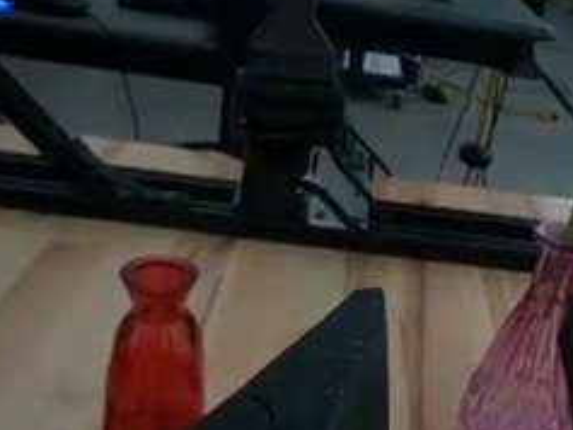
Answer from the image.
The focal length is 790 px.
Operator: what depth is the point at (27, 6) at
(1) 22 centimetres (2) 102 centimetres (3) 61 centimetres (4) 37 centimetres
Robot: 2
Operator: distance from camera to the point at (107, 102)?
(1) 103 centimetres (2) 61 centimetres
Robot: 1
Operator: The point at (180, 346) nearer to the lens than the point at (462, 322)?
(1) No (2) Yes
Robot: 2
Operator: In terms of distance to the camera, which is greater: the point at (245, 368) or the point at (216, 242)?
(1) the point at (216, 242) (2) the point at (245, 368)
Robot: 1
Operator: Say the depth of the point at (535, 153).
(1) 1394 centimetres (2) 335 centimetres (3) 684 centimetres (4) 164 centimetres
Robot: 2
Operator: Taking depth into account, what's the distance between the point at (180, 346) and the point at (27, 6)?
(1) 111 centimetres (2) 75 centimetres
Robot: 2
